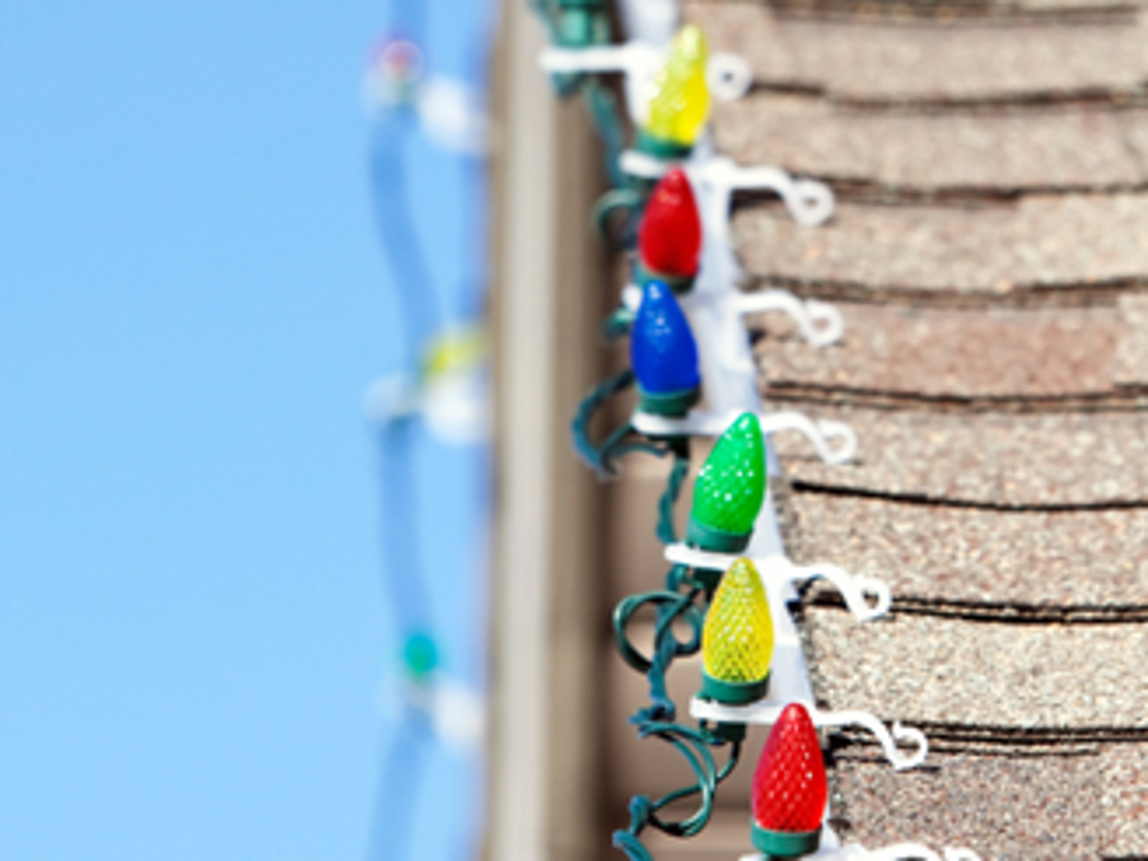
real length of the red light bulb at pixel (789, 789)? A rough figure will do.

It comes to about 4 cm.

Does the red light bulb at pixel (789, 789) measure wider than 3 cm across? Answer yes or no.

No.

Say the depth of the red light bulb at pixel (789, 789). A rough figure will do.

Around 101 cm.

